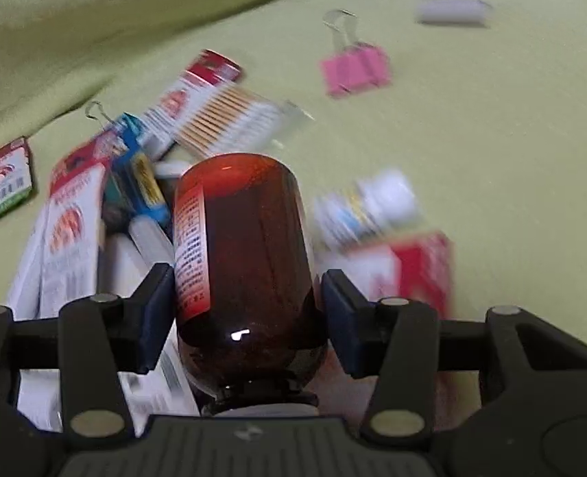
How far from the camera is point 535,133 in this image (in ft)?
0.773

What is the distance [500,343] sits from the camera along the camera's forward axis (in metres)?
0.080

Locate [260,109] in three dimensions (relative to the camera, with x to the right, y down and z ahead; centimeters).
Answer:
(-2.0, -7.9, 30.9)

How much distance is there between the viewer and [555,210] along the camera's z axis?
211mm

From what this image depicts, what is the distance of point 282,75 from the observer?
1.085 ft

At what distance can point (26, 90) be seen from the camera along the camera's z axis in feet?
1.136

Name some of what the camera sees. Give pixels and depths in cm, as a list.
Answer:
- brown bottle (243, 256): 12.5 cm
- pink clip (356, 68): 30.5 cm
- green sheet (568, 126): 23.1 cm

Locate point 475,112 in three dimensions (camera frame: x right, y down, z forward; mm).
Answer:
(98, -64, 258)

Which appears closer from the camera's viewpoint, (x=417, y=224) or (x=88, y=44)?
(x=417, y=224)

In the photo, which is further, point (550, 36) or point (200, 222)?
point (550, 36)

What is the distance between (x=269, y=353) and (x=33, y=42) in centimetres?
32.3

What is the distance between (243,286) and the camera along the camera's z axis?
120mm

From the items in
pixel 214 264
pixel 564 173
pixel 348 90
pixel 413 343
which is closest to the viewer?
pixel 413 343

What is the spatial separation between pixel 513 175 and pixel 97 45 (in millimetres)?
298

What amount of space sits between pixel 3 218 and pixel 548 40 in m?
0.404

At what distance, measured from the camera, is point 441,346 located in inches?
3.60

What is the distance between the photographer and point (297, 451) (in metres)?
0.059

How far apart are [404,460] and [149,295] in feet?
0.231
